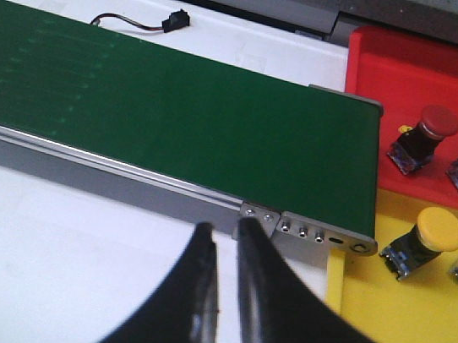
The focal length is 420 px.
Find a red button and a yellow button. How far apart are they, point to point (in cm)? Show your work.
Red button: at (439, 119), depth ≈ 40.8 cm
Yellow button: at (441, 231), depth ≈ 33.8 cm
Difference in the image plane ≈ 9.9 cm
Depth difference = 40.8 − 33.8 = 7.0 cm
Total distance = √(difference in the image plane² + depth difference²) = √(9.9² + 7.0²) = 12.1 cm
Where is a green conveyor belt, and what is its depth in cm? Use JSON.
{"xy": [275, 144], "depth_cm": 37.9}
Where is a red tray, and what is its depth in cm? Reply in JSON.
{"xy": [407, 72], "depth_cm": 56.6}
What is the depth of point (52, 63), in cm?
40.5
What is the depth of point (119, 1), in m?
0.58
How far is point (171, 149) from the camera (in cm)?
36.1
